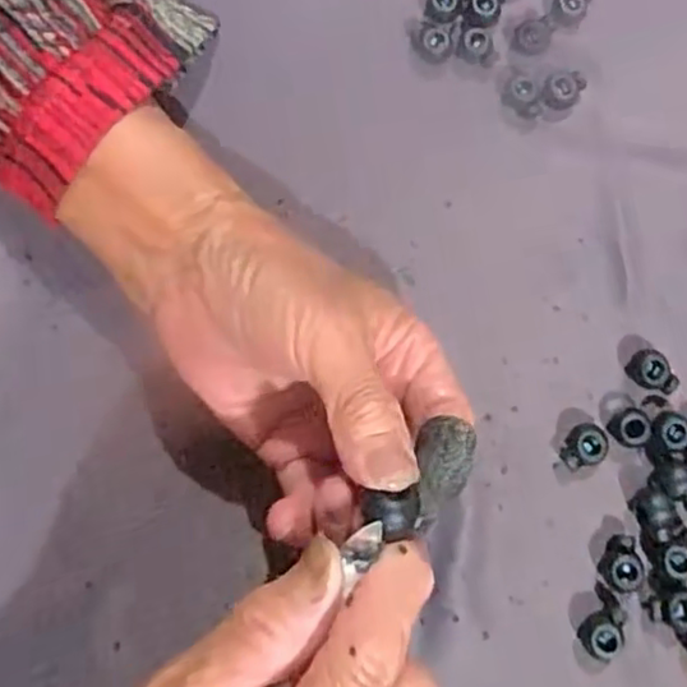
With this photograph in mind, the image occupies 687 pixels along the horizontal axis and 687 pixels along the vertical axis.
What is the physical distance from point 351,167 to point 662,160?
13.6 cm

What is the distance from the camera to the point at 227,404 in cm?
27.7

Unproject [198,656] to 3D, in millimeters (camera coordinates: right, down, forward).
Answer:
(-34, 74, 217)

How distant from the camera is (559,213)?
0.32 meters

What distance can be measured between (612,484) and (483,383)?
0.211 feet

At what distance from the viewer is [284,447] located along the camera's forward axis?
27.8 cm

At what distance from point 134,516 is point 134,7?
0.651 feet

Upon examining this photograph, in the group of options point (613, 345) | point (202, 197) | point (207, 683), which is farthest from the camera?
point (613, 345)

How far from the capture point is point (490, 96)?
31.7cm

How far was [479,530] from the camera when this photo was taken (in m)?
0.31

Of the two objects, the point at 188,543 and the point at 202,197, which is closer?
the point at 202,197

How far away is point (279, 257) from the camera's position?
0.837 feet

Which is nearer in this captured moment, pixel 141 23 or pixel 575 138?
pixel 141 23

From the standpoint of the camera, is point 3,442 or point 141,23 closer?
point 141,23

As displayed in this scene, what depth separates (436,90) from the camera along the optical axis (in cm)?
31.8

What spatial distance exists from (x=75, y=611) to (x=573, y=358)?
0.21 metres

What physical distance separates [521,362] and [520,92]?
0.377 feet

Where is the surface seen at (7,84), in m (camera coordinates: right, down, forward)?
(-0.119, -0.095, 0.272)

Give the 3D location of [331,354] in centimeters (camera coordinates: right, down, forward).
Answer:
(-0.2, 0.1, 23.9)

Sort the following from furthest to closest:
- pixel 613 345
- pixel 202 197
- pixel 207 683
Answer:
pixel 613 345 > pixel 202 197 > pixel 207 683

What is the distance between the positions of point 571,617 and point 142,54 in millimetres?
270

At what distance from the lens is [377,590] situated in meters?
0.22

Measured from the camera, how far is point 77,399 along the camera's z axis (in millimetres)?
327
